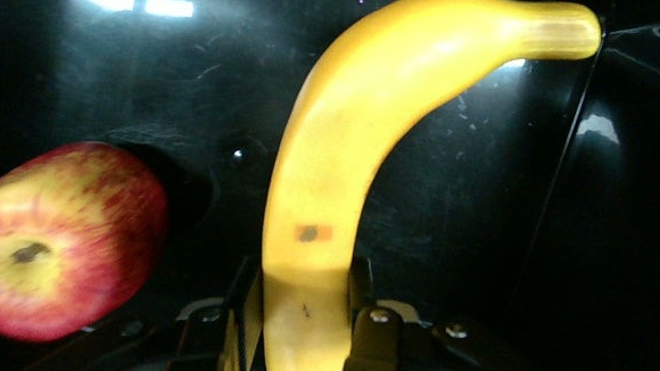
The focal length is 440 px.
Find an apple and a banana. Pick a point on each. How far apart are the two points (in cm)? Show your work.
Apple: pixel (65, 233), depth ≈ 14.9 cm
Banana: pixel (427, 46), depth ≈ 13.1 cm
Difference in the image plane ≈ 13.4 cm
Depth difference = 14.9 − 13.1 = 1.8 cm
Distance = √(difference in the image plane² + depth difference²) = √(13.4² + 1.8²) = 13.5 cm
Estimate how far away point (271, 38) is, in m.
0.203
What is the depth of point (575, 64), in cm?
20.4
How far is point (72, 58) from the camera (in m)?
0.206
